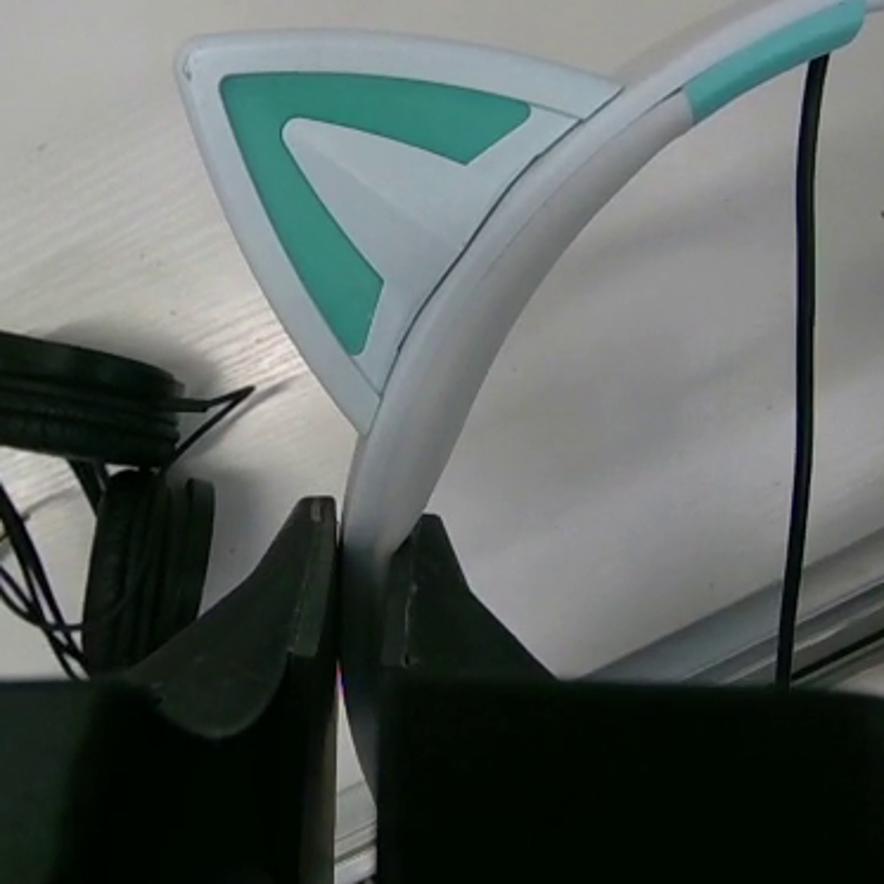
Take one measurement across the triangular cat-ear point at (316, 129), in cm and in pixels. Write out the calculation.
Physical size ≈ 3.9 cm
Endpoints: (197, 41), (467, 241)
Apparent size = sqrt((467 - 197)^2 + (241 - 41)^2) = 336 px
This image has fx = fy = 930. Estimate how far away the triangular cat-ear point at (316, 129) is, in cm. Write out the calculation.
Depth = focal length * physical size / apparent size = 930 * 3.9 / 336 = 10.8 cm
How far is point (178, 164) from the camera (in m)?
0.335
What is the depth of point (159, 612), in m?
0.284
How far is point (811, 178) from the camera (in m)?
0.334
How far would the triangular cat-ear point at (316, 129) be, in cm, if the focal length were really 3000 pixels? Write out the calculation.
Depth = focal length * physical size / apparent size = 3000 * 3.9 / 336 = 34.8 cm
